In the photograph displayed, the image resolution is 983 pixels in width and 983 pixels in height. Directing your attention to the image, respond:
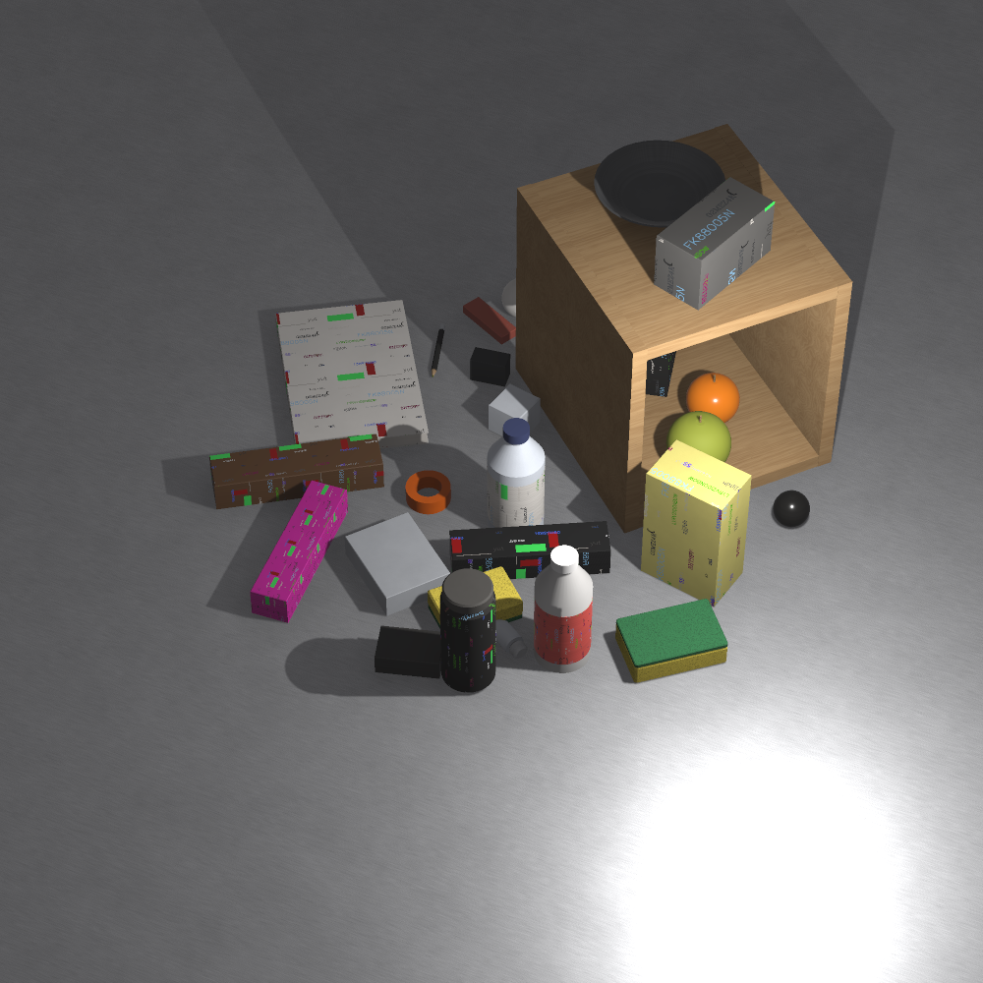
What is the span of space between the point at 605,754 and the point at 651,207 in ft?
2.071

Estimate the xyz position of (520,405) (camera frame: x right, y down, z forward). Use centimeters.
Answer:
(3.4, -10.2, 355.1)

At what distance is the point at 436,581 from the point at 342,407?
30.5 centimetres

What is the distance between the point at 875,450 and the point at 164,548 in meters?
0.845

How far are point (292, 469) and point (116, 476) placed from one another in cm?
21.6

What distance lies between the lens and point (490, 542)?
3.409 meters

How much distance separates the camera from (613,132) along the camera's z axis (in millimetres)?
3957

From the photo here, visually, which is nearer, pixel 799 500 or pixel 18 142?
pixel 799 500

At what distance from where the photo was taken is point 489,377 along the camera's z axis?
3630mm

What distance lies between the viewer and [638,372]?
328.4 centimetres

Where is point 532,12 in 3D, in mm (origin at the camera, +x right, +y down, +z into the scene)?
(56, -659, 4130)

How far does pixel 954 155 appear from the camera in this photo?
12.877ft

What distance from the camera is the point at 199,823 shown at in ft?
10.464

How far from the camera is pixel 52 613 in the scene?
11.117ft

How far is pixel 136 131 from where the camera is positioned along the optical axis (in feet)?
12.988

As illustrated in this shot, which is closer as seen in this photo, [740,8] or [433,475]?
[433,475]

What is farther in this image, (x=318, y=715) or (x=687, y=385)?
(x=687, y=385)
